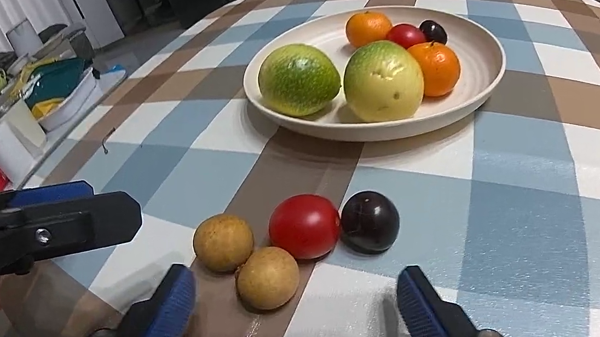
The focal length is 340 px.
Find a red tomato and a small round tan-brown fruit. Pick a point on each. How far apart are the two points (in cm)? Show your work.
Red tomato: at (304, 223), depth: about 14.1 cm
Small round tan-brown fruit: at (222, 238), depth: about 14.9 cm
Offset across the image: about 3.8 cm
Depth offset = 14.9 - 14.1 = 0.8 cm
Total distance = sqrt(offset across the image^2 + depth offset^2) = sqrt(3.8^2 + 0.8^2) = 3.9 cm
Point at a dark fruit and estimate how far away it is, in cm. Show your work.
Position in the image: (371, 218)
Opposite edges: (370, 191), (370, 253)
Apparent span = 253 - 191 = 62 px
Physical span: about 2.7 cm
Depth = focal length * physical span / apparent span = 340 * 2.7 / 62 = 14.8 cm
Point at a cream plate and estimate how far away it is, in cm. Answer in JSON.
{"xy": [477, 48], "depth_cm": 22.4}
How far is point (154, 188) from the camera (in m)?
0.228
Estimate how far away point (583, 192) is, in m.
0.132
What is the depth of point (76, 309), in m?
0.168
